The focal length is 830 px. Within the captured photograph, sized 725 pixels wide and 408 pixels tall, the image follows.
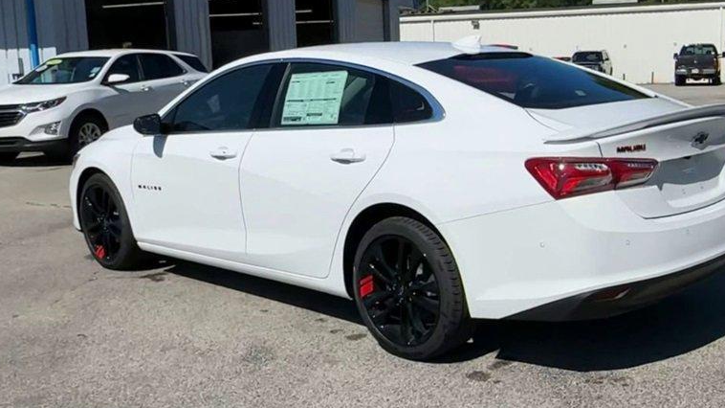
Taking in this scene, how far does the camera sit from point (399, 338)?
166 inches

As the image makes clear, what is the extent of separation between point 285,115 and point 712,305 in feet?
9.01

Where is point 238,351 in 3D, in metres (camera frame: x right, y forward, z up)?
(-0.66, 4.50, -0.79)

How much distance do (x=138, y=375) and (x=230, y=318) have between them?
2.95 ft

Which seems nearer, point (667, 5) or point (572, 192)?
point (572, 192)

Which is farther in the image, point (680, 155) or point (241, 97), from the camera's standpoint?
point (241, 97)

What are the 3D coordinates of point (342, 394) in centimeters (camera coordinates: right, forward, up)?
(-9, 389, -88)

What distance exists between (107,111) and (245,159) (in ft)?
28.0

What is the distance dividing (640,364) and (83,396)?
268cm

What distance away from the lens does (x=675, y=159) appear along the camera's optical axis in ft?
12.7

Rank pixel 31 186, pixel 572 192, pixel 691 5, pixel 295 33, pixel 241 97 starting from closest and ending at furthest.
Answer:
1. pixel 572 192
2. pixel 241 97
3. pixel 31 186
4. pixel 295 33
5. pixel 691 5

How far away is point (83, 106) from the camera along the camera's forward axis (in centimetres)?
1238

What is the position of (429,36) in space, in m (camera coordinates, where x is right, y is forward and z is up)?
(3.71, 45.69, 9.18)

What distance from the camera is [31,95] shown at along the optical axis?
40.4ft

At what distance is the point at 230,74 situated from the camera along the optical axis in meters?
5.34

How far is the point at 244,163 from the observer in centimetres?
489

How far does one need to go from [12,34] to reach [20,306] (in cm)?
1256

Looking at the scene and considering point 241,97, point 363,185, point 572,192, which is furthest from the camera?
point 241,97

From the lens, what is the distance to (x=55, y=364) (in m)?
4.47

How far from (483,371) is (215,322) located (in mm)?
1761

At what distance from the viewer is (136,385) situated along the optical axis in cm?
413

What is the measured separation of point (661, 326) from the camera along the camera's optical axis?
4.53 m

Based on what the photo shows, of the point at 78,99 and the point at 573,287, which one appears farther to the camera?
the point at 78,99
